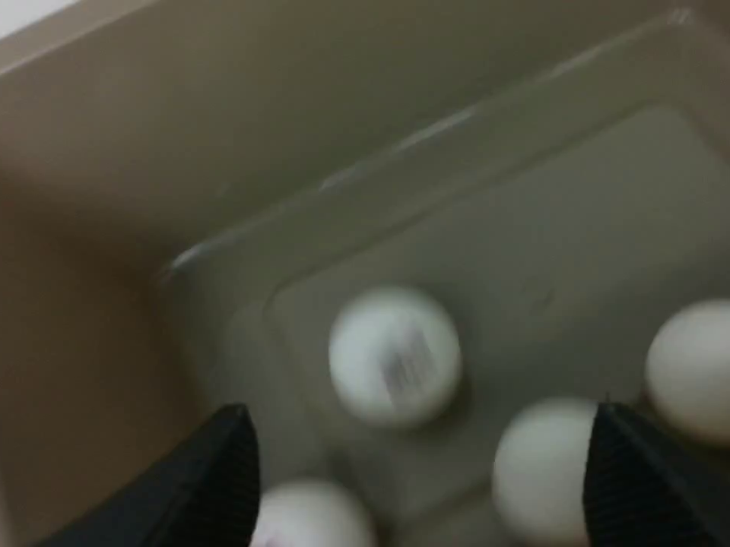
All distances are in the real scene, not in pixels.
Query: Now find how far point 459,162 is from point 593,326. No need to be exact.
Result: Approx. 77 millimeters.
Query: Now find how far point 315,444 is from point 283,472. No need to be exact.
Result: Approx. 12 millimeters.
Query: Now find how far point 35,42 is from point 217,267. No need to be exact.
Result: Approx. 90 millimeters.
Query: Estimate how far from the lens point 110,165 is. No need to be exact.
Result: Approx. 208 millimeters.
Query: Estimate how far from the lens point 593,326 is. No need to be exact.
Result: Approx. 206 millimeters.
Query: From this vantage point, how far off is point 35,42? No need to be exact.
Result: Approx. 180 millimeters.
